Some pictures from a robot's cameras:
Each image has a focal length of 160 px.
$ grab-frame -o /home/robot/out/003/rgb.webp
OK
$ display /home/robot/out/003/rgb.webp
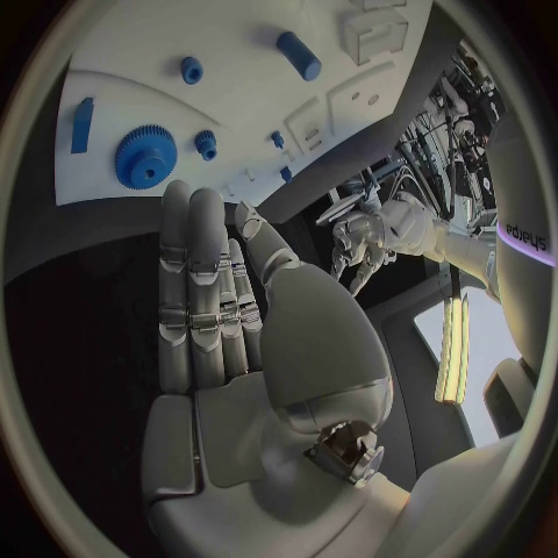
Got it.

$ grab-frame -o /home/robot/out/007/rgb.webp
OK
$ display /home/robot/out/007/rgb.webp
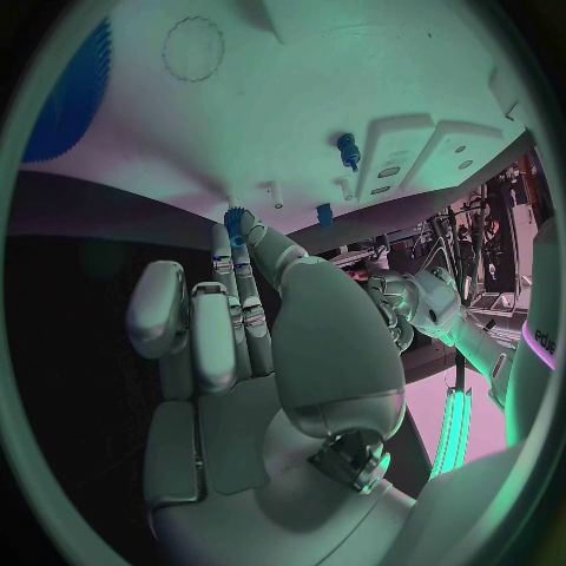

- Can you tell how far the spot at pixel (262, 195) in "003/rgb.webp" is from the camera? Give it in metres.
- 0.359 m
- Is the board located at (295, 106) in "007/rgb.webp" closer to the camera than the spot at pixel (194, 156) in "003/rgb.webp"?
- Yes
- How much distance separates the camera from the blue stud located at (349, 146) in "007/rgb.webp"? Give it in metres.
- 0.091 m
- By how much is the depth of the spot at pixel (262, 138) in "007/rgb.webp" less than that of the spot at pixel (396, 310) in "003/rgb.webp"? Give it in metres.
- 1.948 m
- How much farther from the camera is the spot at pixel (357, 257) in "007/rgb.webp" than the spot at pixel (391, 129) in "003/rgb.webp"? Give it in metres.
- 1.109 m
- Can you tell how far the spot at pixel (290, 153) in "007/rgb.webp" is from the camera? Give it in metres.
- 0.101 m
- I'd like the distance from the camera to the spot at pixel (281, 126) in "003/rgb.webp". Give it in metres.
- 0.177 m
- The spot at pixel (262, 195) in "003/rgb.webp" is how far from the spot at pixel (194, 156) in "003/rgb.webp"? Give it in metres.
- 0.226 m
